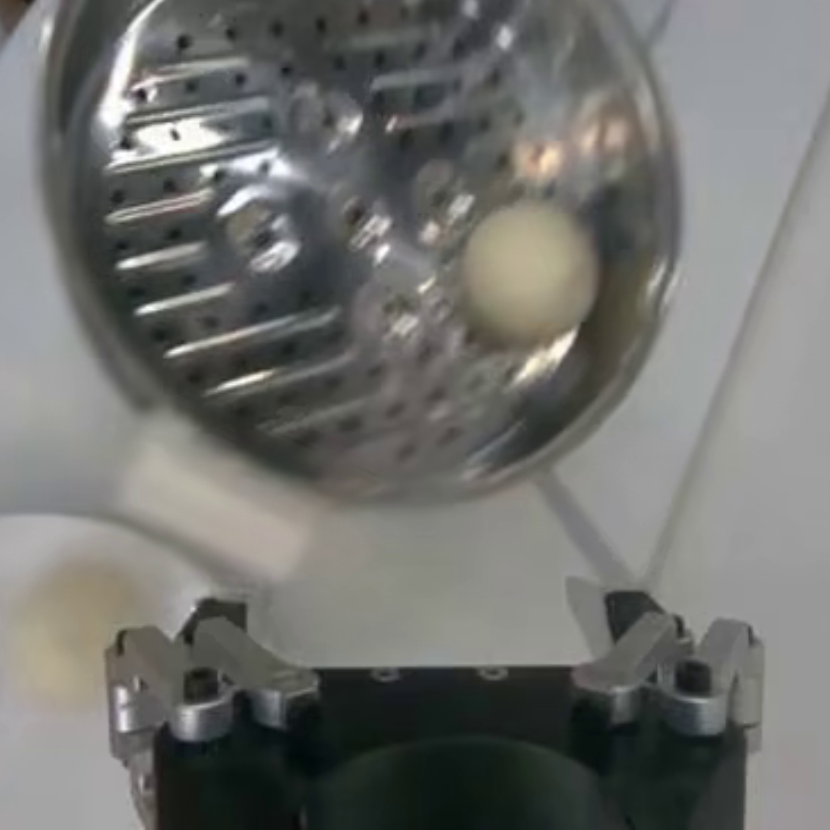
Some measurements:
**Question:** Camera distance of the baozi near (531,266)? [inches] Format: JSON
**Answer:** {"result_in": 15.0}

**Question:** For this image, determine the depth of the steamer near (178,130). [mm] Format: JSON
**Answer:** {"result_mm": 361}

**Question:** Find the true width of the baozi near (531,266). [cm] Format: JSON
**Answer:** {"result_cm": 6.8}

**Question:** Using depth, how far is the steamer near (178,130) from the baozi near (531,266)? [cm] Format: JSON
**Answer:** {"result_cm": 18.7}

